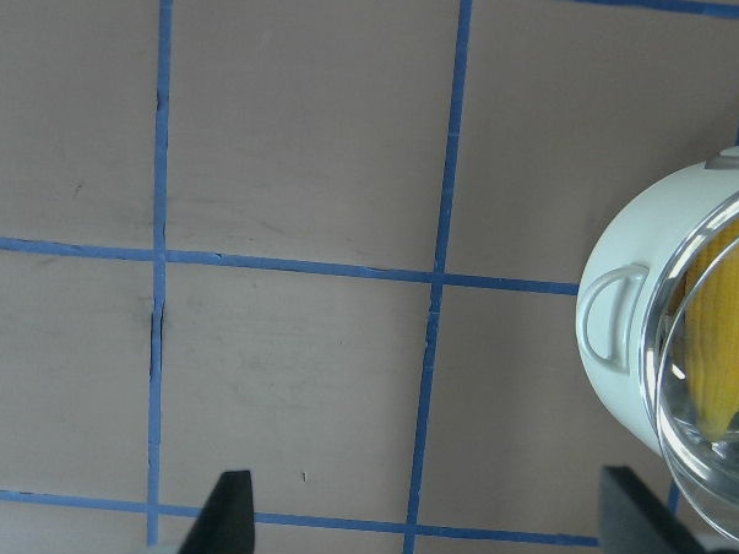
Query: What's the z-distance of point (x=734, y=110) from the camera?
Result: Approximately 462 millimeters
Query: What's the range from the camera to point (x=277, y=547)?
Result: Approximately 533 millimeters
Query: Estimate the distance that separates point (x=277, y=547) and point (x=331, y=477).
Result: Approximately 87 millimeters
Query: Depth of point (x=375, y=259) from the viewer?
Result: Approximately 487 millimeters
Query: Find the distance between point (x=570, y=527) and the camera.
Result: Approximately 525 millimeters
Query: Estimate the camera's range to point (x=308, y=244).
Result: Approximately 486 millimeters
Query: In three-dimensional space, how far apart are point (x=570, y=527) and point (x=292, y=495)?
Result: Approximately 260 millimeters
